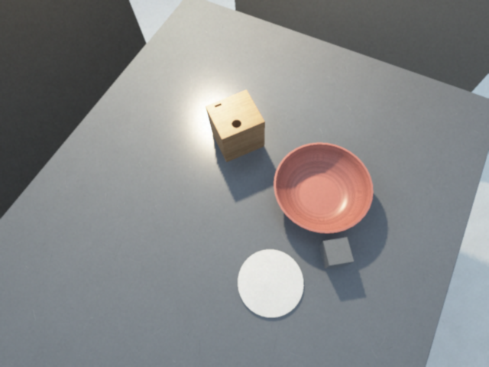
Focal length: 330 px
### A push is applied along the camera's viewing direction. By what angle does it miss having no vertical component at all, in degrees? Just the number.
67

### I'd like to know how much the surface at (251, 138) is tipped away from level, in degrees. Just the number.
90

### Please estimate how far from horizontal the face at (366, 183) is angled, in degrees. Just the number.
62

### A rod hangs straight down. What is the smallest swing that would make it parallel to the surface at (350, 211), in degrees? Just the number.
45

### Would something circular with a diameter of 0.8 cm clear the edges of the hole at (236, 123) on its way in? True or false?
True

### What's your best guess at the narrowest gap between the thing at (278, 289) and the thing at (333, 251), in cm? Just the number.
3.7

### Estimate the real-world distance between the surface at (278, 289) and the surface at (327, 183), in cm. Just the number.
19.4

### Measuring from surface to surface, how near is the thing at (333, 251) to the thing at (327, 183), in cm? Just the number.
1.0

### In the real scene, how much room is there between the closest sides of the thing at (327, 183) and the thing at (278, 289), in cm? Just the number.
5.2

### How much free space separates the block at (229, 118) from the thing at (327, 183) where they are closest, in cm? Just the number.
5.5

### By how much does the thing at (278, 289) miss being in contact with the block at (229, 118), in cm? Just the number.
17.0

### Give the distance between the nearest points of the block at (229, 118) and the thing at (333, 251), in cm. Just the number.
20.2

